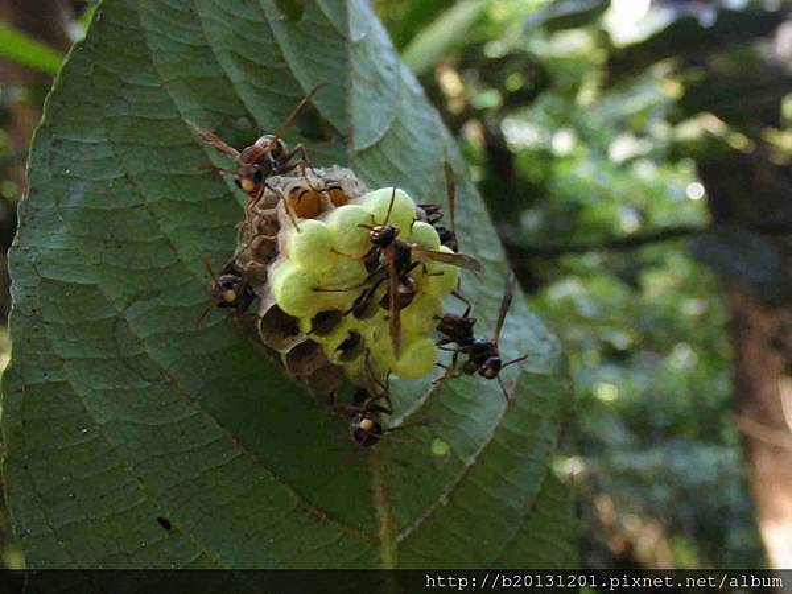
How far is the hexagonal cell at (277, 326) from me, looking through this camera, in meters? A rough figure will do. About 0.16 meters
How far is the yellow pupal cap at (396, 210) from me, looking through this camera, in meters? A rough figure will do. About 0.15 meters
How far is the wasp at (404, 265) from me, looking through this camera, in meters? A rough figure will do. About 0.15 meters
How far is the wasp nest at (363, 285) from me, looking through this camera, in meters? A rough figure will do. About 0.15 meters
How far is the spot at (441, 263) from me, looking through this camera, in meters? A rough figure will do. About 0.16 meters
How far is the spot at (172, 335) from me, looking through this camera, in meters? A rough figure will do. About 0.16 meters
